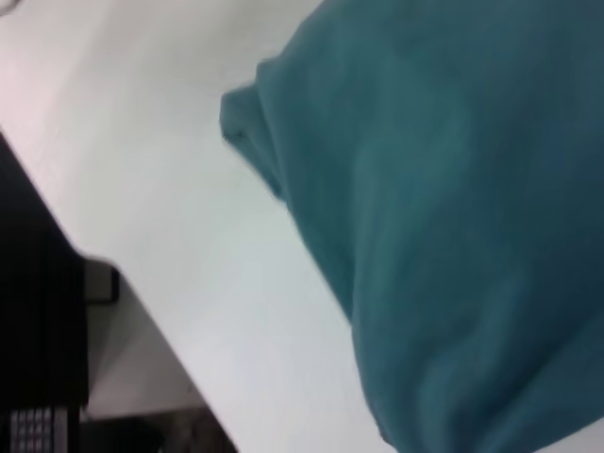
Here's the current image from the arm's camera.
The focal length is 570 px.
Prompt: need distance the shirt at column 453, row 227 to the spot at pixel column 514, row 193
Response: around 2.9 centimeters

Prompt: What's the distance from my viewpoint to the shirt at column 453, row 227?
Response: around 24.8 centimeters

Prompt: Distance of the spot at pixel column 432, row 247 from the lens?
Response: around 25.0 centimeters

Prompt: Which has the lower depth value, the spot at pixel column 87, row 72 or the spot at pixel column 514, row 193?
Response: the spot at pixel column 514, row 193

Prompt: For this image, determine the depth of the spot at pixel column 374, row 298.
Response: around 25.9 centimeters

